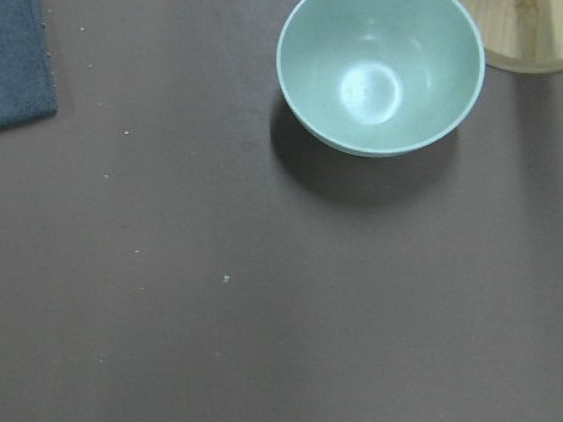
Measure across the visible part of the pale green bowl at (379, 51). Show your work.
Real size ≈ 13.3 cm
Opposite edges: (283, 94), (477, 29)
Size in pixels = √((477 − 283)² + (94 − 29)²) = 205 px
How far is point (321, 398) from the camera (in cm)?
37.8
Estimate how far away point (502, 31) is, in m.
0.414
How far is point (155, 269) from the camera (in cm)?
41.3
